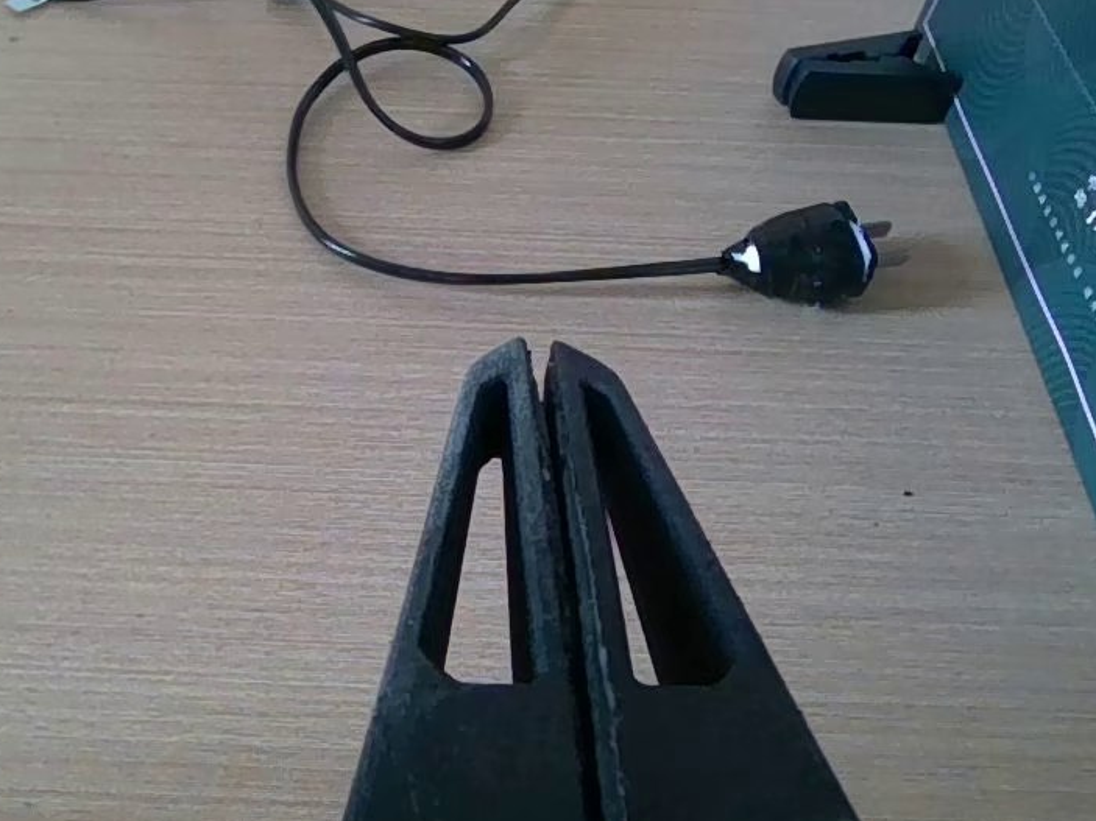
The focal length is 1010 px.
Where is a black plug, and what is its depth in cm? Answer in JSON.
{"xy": [800, 260], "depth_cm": 33.8}
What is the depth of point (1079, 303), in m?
0.315
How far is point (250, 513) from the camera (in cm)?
29.0
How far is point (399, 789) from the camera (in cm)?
7.3
